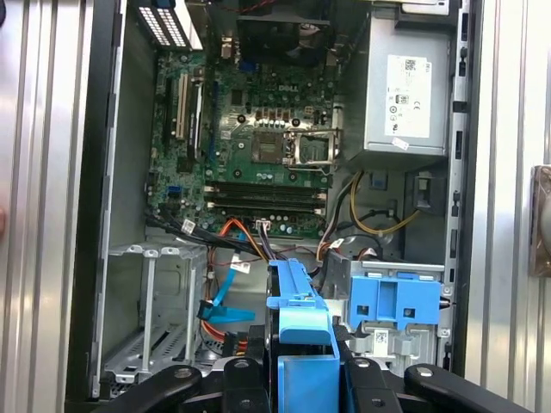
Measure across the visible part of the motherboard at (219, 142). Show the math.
Physical size: about 24.8 cm
Edges: (152, 137), (336, 153)
Apparent size = sqrt((336 - 152)^2 + (153 - 137)^2) = 185 px
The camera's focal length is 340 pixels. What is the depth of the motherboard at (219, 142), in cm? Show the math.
Depth = focal length * physical size / apparent size = 340 * 24.8 / 185 = 45.6 cm
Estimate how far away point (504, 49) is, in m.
0.491
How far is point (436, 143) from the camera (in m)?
0.324
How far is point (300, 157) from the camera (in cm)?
46.3
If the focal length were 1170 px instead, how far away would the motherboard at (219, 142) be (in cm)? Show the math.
Depth = focal length * physical size / apparent size = 1170 * 24.8 / 185 = 156.8 cm
